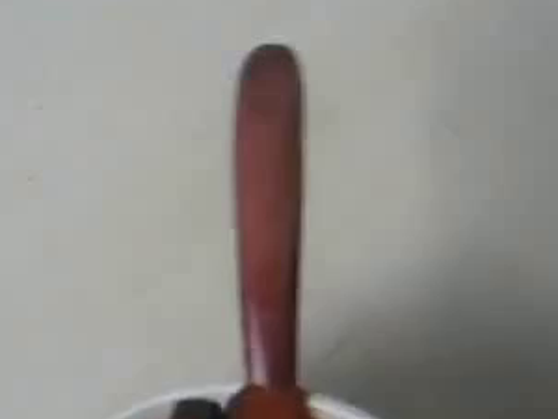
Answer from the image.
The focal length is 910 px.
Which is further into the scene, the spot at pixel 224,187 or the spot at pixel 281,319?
the spot at pixel 224,187
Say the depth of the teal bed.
can't see any teal bed
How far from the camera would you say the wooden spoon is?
186 millimetres
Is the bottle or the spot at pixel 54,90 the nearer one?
no bottle in view
